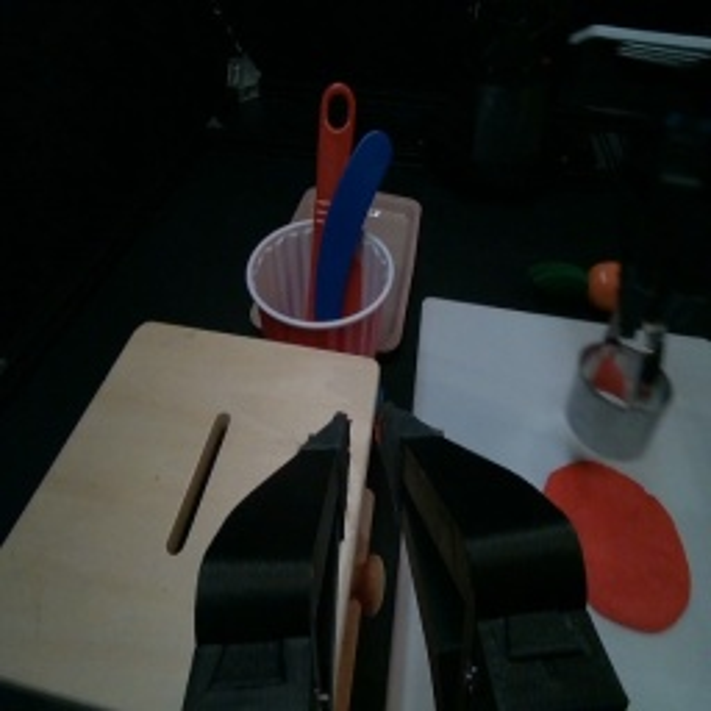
> How far back from the lens is the point at (206, 204)? No need to be exact.
55 cm
> Camera distance of the red cup at (348, 340)? No need to be exact.
27 cm
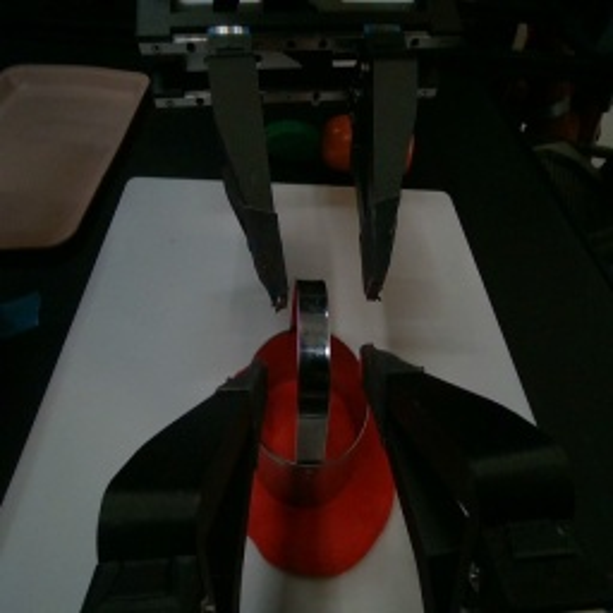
> How far back from the lens is the point at (56, 516)? No need to be exact.
17 cm
> Camera distance of the dough at (312, 504)? No need to be exact.
16 cm
